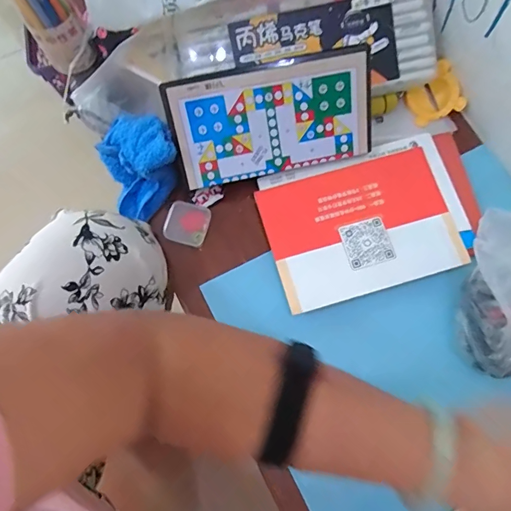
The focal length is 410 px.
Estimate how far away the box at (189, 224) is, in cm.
45.7
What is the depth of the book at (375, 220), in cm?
44.5
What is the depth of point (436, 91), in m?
0.471
